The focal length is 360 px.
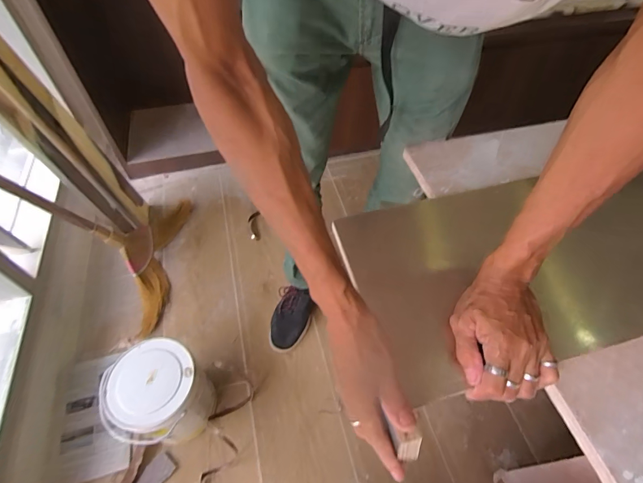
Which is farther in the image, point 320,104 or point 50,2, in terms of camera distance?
point 50,2

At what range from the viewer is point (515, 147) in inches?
22.87

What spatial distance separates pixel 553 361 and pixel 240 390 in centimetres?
71.9

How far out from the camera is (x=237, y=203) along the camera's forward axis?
1.235m

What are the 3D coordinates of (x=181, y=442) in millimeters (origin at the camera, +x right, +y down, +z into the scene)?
(-320, 457, 812)

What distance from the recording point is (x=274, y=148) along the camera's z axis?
330mm

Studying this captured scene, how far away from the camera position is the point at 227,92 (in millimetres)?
311

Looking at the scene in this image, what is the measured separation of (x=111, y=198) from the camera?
1024 mm

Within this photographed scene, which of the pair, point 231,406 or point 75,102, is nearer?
point 231,406

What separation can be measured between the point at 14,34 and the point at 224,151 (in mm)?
1239

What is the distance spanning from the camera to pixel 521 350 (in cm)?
34.0

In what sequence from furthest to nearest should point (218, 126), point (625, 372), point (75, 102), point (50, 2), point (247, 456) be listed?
point (75, 102) → point (50, 2) → point (247, 456) → point (625, 372) → point (218, 126)

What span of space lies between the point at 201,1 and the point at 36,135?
789 millimetres

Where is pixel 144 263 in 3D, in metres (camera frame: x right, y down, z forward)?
(-0.520, 0.064, 1.048)

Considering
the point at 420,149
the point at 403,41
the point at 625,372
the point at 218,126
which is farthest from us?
the point at 420,149

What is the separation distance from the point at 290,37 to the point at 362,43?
0.099 metres

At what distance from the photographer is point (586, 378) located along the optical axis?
0.381 metres

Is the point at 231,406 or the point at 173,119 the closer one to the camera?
the point at 231,406

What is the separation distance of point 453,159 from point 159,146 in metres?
1.082

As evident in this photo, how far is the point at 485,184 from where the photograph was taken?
55.1cm

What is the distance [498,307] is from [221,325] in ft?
2.577

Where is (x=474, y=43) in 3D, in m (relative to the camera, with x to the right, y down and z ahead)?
(0.207, -0.268, 0.484)

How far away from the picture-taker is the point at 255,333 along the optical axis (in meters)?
0.967
